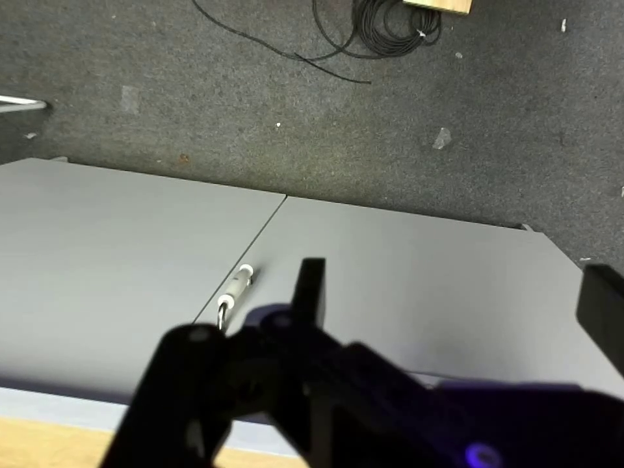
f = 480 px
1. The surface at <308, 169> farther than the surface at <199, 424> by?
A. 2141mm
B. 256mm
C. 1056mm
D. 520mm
C. 1056mm
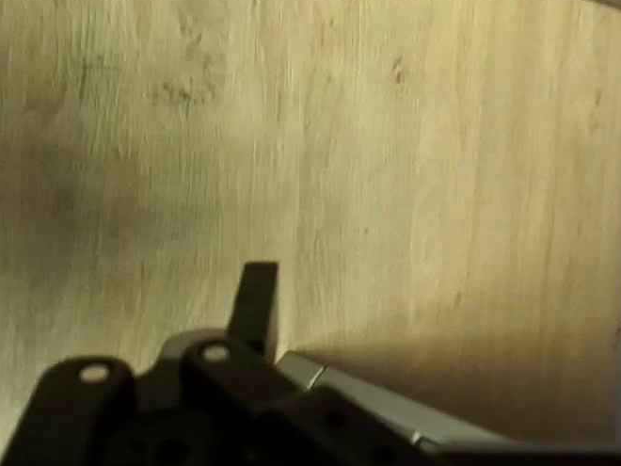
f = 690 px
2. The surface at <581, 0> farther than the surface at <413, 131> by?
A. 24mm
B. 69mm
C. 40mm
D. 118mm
D. 118mm
